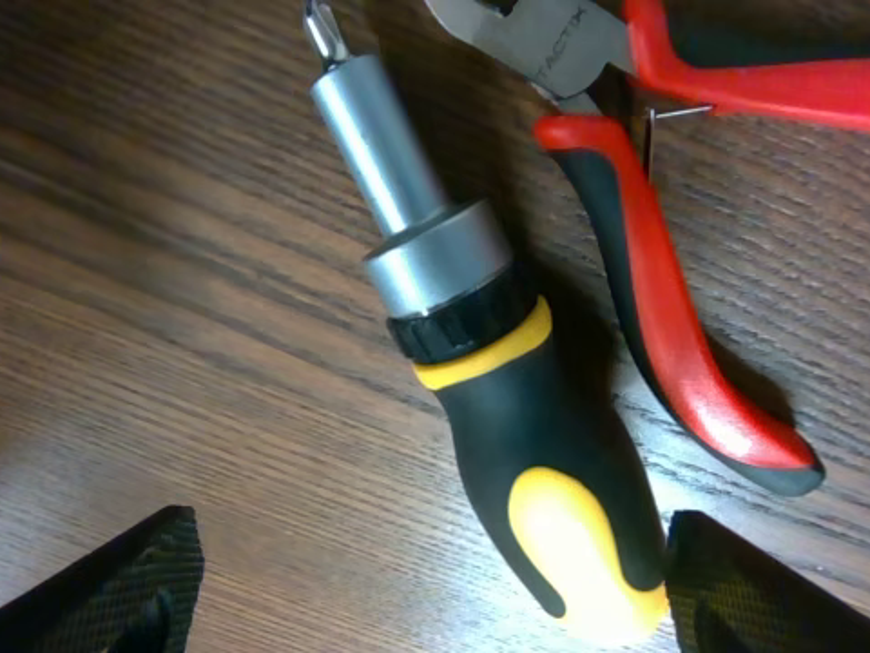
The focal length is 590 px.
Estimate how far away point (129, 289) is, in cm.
11.6
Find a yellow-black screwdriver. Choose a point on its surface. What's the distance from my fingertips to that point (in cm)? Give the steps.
Where the fingertips would meet: pixel (430, 540), depth ≈ 9.5 cm
Yellow-black screwdriver: pixel (568, 514), depth ≈ 9.0 cm
Forward = object depth - fingertip depth = 9.0 - 9.5 = -0.5 cm
Right of the fingertips ≈ 2.1 cm
Down from the fingertips ≈ -0.6 cm
Total distance = sqrt(forward^2 + right^2 + down^2) = sqrt((-0.5)^2 + 2.1^2 + (-0.6)^2) = 2.2 cm
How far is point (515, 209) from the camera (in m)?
0.10
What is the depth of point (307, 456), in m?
0.13
